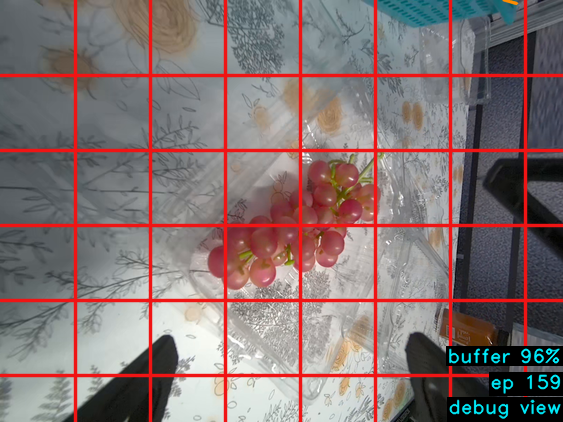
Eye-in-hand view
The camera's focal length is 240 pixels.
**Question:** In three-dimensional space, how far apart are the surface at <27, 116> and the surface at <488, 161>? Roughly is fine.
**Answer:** 76 cm

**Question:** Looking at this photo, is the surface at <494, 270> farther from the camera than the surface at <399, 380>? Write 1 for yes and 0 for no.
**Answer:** 1

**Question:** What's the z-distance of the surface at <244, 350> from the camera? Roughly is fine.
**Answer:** 18 cm

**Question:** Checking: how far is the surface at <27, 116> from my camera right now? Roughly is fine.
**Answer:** 10 cm

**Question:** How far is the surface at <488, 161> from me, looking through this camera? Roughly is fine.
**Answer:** 56 cm

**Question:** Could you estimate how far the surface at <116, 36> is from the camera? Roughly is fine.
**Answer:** 12 cm

